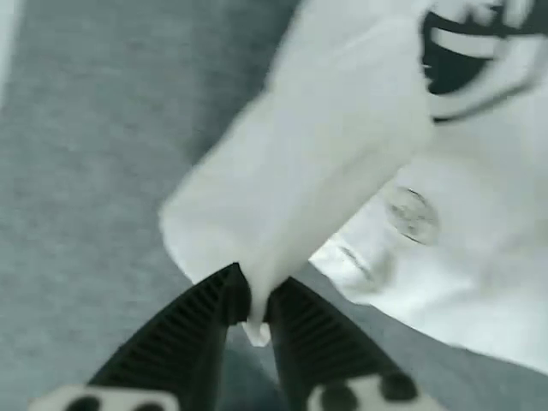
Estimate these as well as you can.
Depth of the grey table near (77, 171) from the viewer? 11.7 in from the camera.
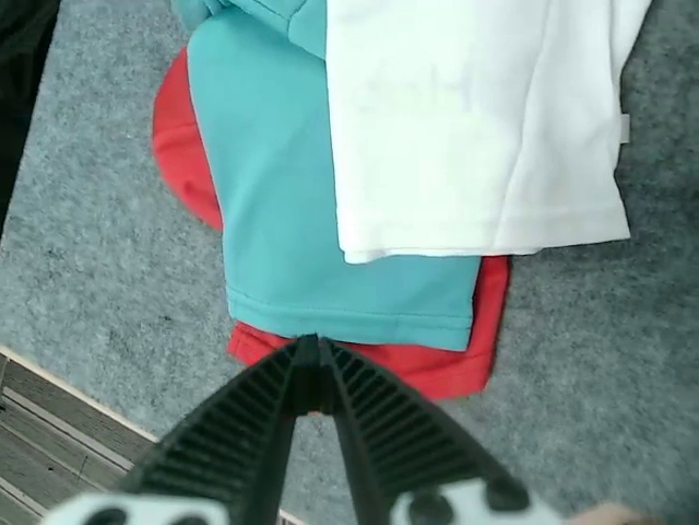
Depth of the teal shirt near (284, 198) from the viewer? 9.1 in from the camera.
